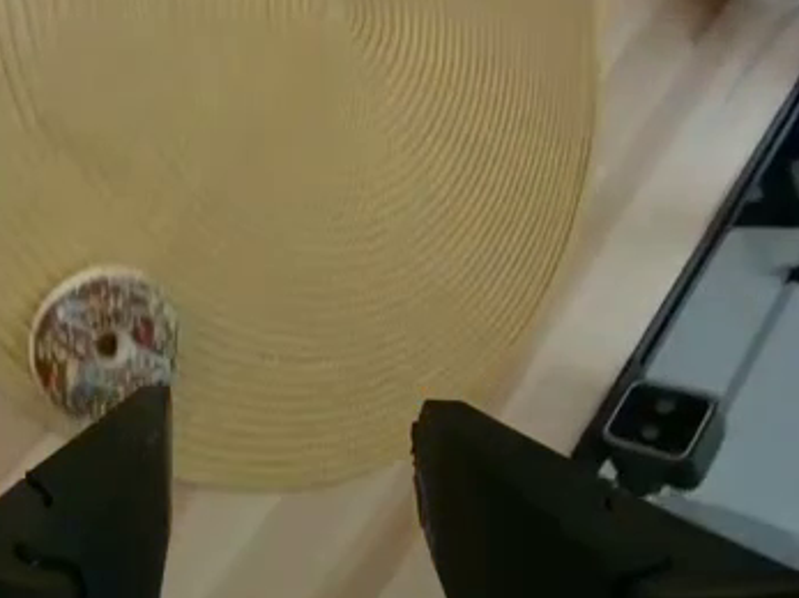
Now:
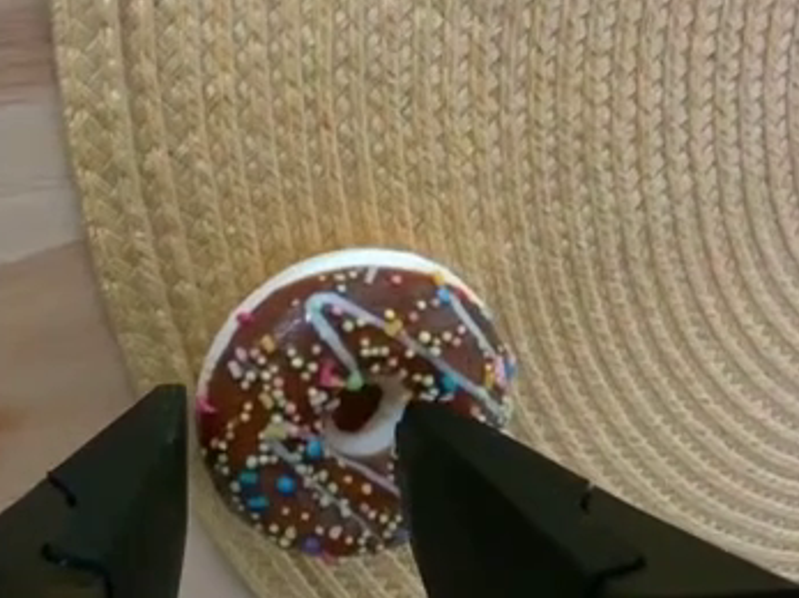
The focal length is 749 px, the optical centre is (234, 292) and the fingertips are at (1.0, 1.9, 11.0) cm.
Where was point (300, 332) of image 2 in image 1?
[60, 326]
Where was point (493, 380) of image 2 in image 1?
[153, 307]
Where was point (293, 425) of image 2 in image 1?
[77, 364]
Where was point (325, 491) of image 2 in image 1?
[111, 391]
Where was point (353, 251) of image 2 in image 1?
[66, 289]
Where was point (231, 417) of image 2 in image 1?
[55, 382]
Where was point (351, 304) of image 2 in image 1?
[74, 304]
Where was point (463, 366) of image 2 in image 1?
[138, 306]
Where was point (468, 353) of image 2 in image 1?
[136, 300]
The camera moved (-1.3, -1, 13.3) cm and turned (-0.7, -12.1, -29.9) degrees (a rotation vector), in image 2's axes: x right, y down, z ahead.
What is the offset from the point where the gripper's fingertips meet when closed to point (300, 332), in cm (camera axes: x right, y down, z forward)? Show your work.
Same point in image 1: (60, 326)
Lens distortion: small
Without the rotation = (60, 326) rotated by (0.7, 12.1, 29.9) degrees = (223, 267)
Shift in x = 223 - 300 = -77 px
Pixels from centre = 223 - 234 = -11 px
Depth = (focal length * move right - pixels from centre * move ahead) / shift = (749 * (-1.3) - (-11) * 13.3) / (-77) = (-973.7 - (-146.3)) / (-77) = -827.4 / (-77) = 10.7 cm
Right of the camera = (x - centre x) * depth / focal length = (300 - 234) * 10.7 / 749 = 0.9 cm
Down from the camera = (y - centre y) * depth / focal length = (332 - 292) * 10.7 / 749 = 0.6 cm
From the fingertips = (right, down, depth) - fingertips = (0.9, 0.6, 10.7) - (1.0, 1.9, 11.0) = (-0.1, -1.3, -0.3) cm
Between the fingers? maybe
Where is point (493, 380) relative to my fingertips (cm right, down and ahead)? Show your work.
Same point in image 1: (153, 307)
Lens distortion: small
Without the rotation = (153, 307) rotated by (0.7, 12.1, 29.9) degrees = (310, 296)
Shift in x = 310 - 493 = -183 px
Pixels from centre = 310 - 234 = 76 px
Depth = (focal length * move right - pixels from centre * move ahead) / shift = (749 * (-1.3) - 76 * 13.3) / (-183) = (-973.7 - 1010.8) / (-183) = -1984.5 / (-183) = 10.8 cm
Right of the camera = (x - centre x) * depth / focal length = (493 - 234) * 10.8 / 749 = 3.7 cm
Down from the camera = (y - centre y) * depth / focal length = (380 - 292) * 10.8 / 749 = 1.3 cm
From the fingertips = (right, down, depth) - fingertips = (3.7, 1.3, 10.8) - (1.0, 1.9, 11.0) = (2.7, -0.6, -0.2) cm
Between the fingers? maybe
